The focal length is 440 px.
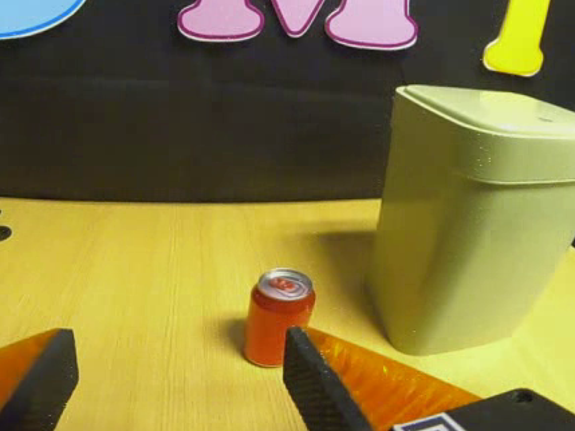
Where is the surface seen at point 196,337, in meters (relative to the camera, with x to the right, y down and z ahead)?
(-0.092, 0.155, 0.449)

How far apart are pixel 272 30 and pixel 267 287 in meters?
0.382

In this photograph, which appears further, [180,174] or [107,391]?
[180,174]

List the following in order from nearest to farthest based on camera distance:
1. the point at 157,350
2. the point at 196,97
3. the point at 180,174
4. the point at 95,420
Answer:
the point at 95,420
the point at 157,350
the point at 196,97
the point at 180,174

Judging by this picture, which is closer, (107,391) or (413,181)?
(107,391)

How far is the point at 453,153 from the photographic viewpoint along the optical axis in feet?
1.104

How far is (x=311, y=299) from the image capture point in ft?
1.273

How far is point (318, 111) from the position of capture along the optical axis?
62.7 cm

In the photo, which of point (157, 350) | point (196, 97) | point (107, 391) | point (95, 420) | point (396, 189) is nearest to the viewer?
point (95, 420)

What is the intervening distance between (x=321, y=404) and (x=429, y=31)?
24.30 inches

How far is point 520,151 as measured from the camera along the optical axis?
300mm

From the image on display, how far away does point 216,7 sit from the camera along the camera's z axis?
0.491 metres

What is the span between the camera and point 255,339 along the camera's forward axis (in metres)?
0.405

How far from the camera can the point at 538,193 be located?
0.328 metres

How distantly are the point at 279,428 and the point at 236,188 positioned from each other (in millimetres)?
454

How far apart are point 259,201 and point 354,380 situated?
62.4 cm

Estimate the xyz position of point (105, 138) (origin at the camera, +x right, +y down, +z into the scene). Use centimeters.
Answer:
(-27.2, -12.9, 59.0)

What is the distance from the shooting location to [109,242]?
0.589m

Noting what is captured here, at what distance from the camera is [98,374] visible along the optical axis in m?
0.374

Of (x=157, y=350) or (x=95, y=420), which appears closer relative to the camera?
(x=95, y=420)

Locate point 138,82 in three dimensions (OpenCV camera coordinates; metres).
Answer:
(-0.202, -0.209, 0.539)

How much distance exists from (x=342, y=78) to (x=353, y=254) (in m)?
0.293

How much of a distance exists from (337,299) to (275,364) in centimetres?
15.1
